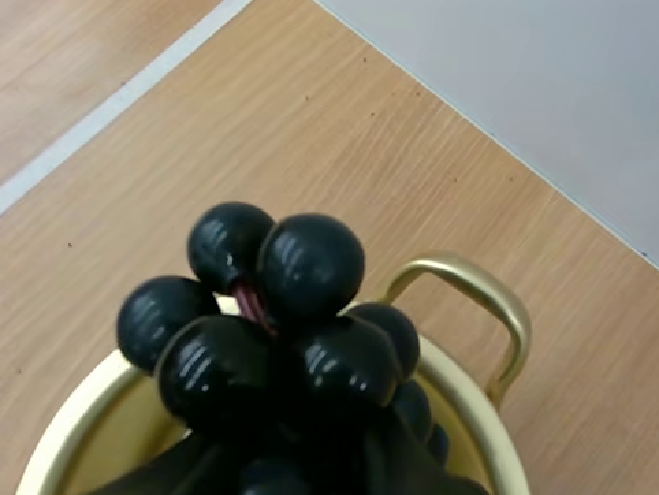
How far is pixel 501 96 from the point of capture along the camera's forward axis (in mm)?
288

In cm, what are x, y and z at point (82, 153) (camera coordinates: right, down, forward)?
(-12.8, -4.9, 28.9)

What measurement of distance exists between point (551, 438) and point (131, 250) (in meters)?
0.220

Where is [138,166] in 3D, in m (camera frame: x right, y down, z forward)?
(-0.098, -0.042, 0.285)

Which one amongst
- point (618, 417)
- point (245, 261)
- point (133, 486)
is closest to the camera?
point (133, 486)

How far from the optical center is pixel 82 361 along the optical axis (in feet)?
0.833

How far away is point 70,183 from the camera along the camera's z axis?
28.4 centimetres

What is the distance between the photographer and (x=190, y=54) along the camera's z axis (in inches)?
12.06

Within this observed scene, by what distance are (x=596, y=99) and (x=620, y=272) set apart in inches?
3.95

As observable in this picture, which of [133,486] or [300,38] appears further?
[300,38]

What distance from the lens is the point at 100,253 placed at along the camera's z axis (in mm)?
271

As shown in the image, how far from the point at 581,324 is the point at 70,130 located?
281 millimetres

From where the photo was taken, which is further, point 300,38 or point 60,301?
point 300,38

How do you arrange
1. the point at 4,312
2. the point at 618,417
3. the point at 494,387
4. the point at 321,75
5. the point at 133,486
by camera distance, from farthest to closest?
the point at 321,75, the point at 4,312, the point at 618,417, the point at 494,387, the point at 133,486

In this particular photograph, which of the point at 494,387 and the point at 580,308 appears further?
the point at 580,308

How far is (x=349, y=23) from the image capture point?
305 mm

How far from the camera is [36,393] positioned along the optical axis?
0.821ft

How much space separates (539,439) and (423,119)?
0.565 feet

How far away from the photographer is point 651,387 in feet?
0.771

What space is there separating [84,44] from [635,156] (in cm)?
30.9

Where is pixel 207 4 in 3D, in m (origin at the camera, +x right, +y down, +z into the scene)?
(-0.069, -0.139, 0.316)

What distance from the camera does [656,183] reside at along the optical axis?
26.8cm

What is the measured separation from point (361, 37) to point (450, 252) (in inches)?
5.28
